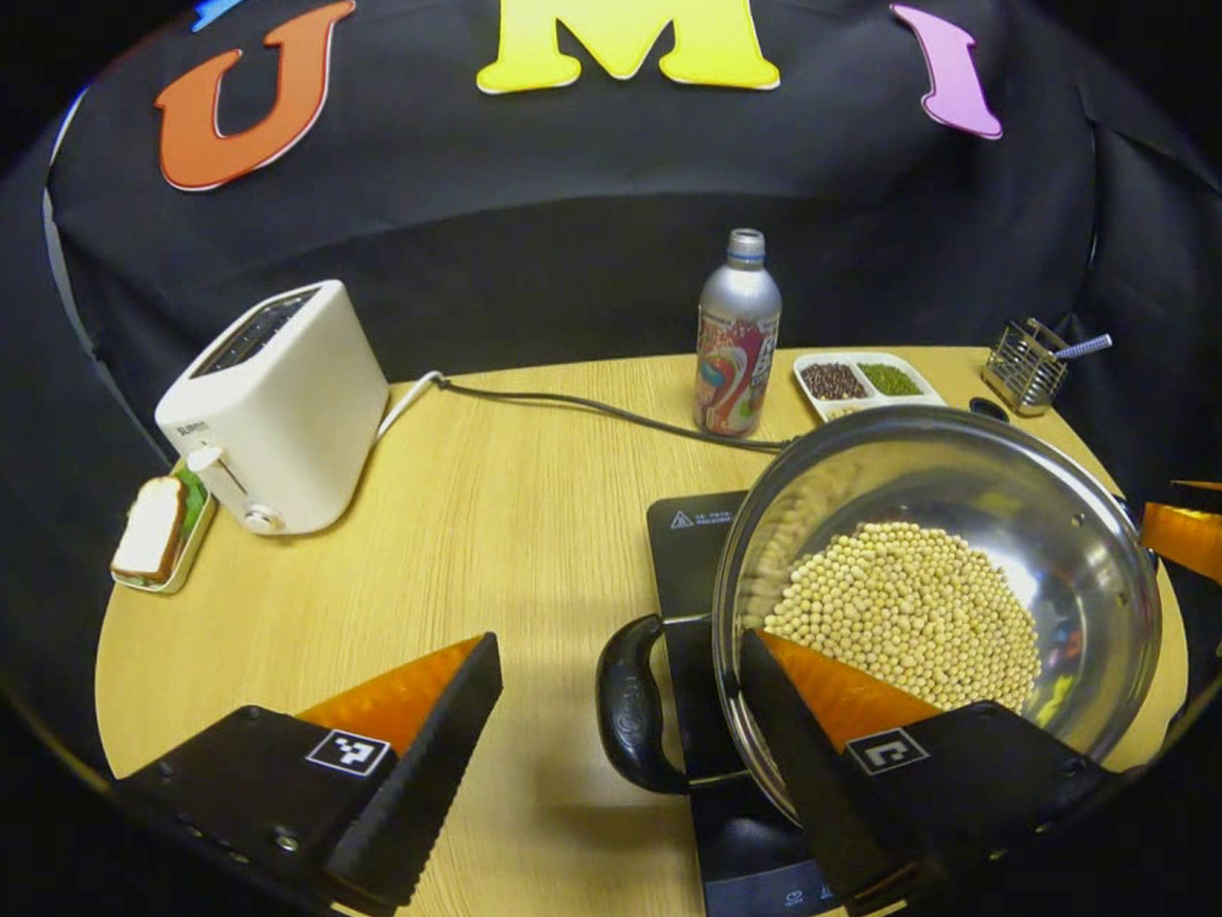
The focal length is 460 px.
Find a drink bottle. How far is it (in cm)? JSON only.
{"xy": [737, 357], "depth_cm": 31.9}
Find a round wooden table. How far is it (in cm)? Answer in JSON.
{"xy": [431, 574], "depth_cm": 29.6}
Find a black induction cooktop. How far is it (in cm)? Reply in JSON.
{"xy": [698, 537], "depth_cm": 24.6}
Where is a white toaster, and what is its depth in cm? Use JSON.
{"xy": [280, 407], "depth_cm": 25.4}
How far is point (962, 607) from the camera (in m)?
0.187
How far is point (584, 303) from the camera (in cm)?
54.2
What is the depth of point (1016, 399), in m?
0.367
